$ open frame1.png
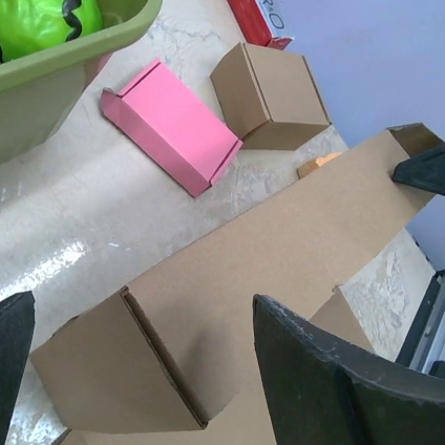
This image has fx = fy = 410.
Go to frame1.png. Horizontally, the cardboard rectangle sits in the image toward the left.
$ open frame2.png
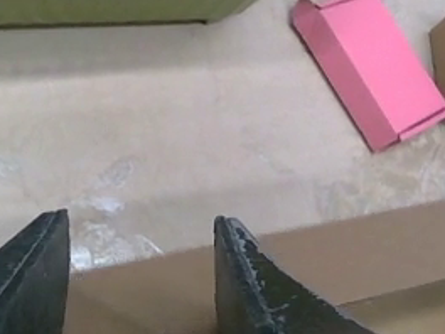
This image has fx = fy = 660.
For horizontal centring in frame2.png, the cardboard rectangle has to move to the left.
